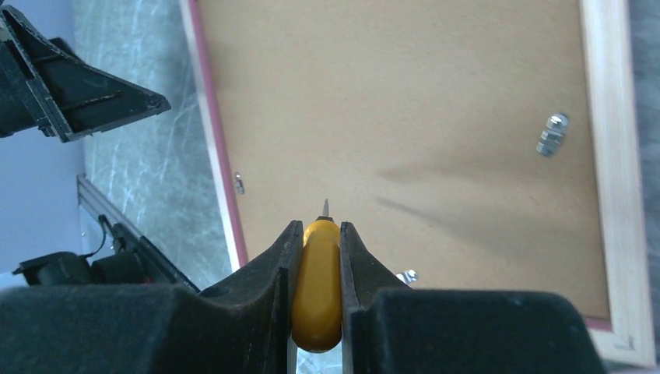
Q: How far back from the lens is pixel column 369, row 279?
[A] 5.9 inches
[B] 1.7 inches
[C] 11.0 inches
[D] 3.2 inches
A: D
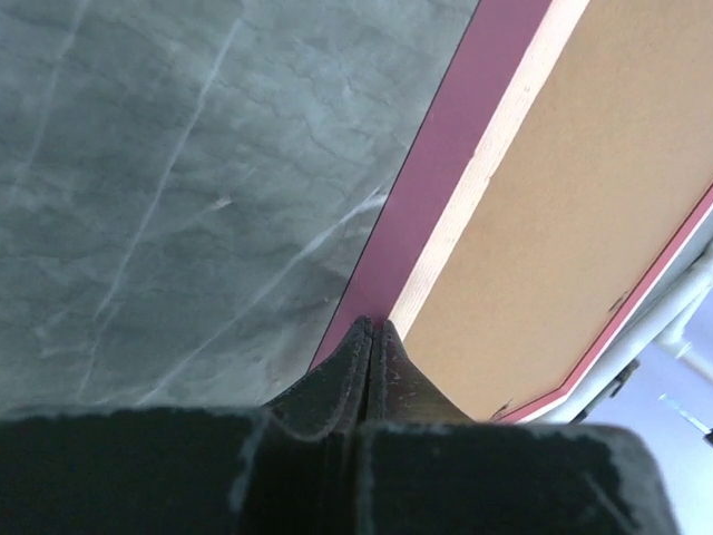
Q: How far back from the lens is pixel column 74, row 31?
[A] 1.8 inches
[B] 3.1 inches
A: B
